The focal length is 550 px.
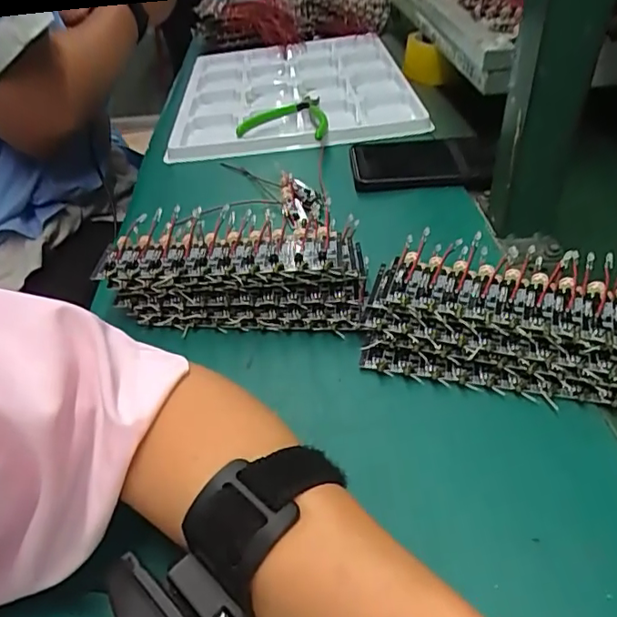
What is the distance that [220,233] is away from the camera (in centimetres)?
38.8

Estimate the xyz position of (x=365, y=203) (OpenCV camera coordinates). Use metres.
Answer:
(0.054, -0.100, 0.517)

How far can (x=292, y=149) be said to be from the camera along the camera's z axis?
0.586m

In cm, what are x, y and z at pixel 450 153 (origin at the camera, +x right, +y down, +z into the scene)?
(14.6, -16.0, 56.5)

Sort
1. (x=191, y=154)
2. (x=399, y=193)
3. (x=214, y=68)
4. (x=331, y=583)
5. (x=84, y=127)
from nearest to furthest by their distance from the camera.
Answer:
(x=331, y=583) → (x=399, y=193) → (x=191, y=154) → (x=84, y=127) → (x=214, y=68)

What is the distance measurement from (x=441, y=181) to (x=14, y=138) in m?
0.448

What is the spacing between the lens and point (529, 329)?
312 mm

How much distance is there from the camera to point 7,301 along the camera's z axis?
0.214 meters

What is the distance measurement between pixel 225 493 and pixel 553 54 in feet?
1.055

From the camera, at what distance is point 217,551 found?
188 millimetres

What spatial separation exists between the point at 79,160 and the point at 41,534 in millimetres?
515

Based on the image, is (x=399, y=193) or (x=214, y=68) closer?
(x=399, y=193)

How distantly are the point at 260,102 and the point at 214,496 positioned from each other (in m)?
0.700

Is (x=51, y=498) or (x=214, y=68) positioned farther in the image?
(x=214, y=68)

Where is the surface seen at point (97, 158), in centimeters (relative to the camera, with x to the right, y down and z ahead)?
(-25.1, -17.8, 65.0)

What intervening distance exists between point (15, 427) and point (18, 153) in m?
0.486

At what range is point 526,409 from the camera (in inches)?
11.90

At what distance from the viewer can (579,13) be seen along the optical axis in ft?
1.060

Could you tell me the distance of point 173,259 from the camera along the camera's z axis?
368mm

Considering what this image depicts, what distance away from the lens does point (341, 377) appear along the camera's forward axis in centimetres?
33.6

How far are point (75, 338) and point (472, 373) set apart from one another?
0.705 feet

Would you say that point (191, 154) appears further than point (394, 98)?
No

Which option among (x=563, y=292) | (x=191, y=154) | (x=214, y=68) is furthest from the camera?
(x=214, y=68)
